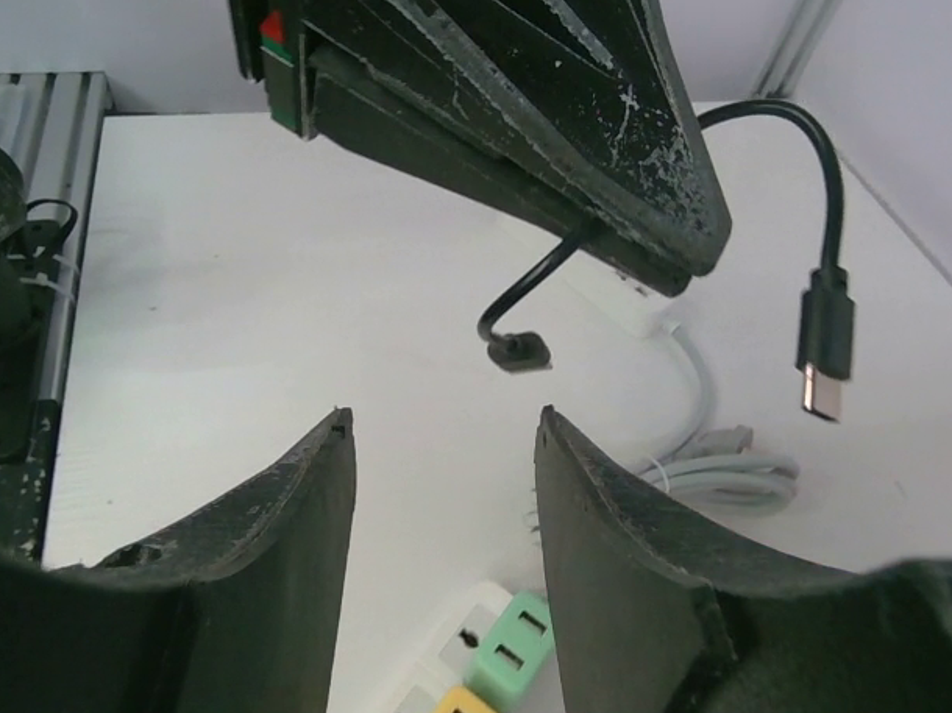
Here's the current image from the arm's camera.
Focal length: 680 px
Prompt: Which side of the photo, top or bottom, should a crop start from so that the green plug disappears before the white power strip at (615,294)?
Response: Bottom

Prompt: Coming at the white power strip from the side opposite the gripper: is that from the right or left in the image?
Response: Right

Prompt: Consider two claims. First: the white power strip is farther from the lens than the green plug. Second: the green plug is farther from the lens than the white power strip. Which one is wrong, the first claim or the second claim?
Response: The second claim

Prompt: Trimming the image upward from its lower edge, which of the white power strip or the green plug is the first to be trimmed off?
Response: The green plug

